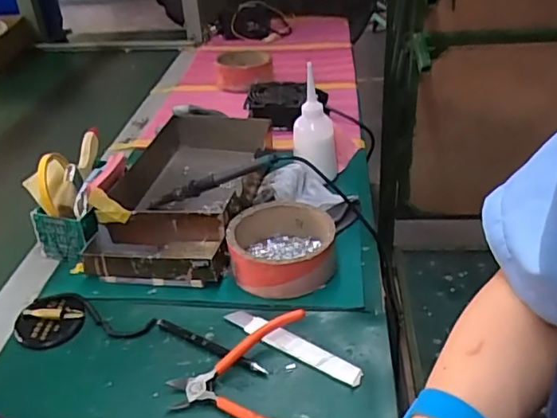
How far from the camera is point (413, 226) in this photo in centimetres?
150.5

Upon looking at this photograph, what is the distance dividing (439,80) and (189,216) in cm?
67.7

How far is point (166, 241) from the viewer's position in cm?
65.5

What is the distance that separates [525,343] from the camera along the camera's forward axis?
0.34 meters

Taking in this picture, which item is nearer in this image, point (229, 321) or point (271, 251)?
point (229, 321)

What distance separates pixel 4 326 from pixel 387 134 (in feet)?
3.02

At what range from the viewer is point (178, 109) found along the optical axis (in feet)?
2.83

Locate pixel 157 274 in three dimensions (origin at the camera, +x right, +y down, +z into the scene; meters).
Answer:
(-0.138, 0.074, 0.623)

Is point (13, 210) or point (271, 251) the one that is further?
point (13, 210)

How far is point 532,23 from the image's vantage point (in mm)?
1125

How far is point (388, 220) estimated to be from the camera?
147.9 centimetres

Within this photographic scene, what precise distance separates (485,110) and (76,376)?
94.0cm

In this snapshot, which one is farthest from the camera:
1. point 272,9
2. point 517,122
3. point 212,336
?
point 272,9

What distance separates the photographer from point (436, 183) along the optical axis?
134.2 centimetres

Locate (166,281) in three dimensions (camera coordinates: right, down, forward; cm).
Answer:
(-12.7, 8.3, 62.5)

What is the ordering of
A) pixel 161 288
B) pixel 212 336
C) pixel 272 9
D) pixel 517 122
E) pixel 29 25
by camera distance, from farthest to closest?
1. pixel 272 9
2. pixel 29 25
3. pixel 517 122
4. pixel 161 288
5. pixel 212 336

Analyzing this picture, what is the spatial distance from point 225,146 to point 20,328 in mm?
451

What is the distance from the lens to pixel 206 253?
24.94 inches

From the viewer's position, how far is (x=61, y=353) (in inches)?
21.95

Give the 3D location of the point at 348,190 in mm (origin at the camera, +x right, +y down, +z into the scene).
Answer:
(110, -29, 845)

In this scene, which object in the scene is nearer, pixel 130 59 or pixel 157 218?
pixel 157 218

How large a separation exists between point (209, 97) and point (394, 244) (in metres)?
0.70

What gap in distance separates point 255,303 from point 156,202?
0.743 ft
